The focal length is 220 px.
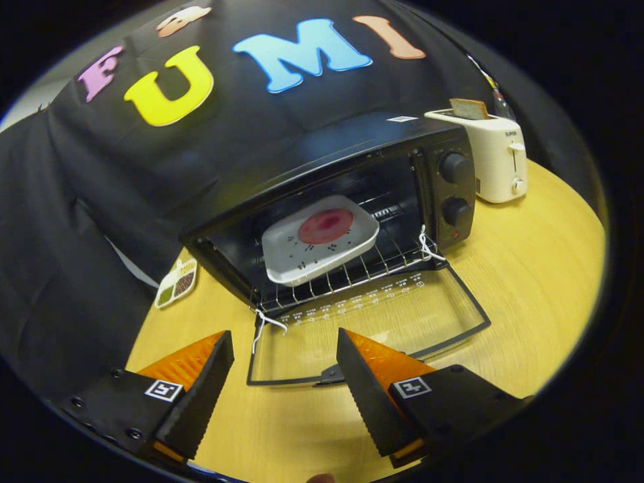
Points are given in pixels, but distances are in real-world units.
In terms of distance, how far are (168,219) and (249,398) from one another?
71.4 centimetres

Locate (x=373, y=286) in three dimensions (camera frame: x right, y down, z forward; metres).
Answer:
(0.073, 0.070, 0.292)

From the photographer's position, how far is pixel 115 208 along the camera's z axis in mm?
544

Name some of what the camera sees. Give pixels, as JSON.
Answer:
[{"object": "cream pop-up toaster", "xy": [493, 161]}, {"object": "brown bread slice", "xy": [468, 108]}]

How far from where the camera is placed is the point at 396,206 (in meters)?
0.342

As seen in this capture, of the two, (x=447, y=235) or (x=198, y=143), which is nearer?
(x=447, y=235)

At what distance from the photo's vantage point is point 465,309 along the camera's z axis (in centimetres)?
21.3

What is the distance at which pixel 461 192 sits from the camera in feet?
0.709

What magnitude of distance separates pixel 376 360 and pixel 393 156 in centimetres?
18.9

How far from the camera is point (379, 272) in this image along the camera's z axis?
0.254 m

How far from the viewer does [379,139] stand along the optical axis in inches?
7.81

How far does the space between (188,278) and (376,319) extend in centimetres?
45.4

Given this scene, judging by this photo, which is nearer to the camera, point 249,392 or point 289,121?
point 249,392

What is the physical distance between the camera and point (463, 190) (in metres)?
0.214

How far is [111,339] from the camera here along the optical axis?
0.349 metres

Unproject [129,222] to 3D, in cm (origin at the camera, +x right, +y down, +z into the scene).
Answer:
(-72.3, -9.6, 59.6)

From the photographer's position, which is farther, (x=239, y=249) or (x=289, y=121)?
(x=289, y=121)

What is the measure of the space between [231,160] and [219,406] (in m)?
0.677
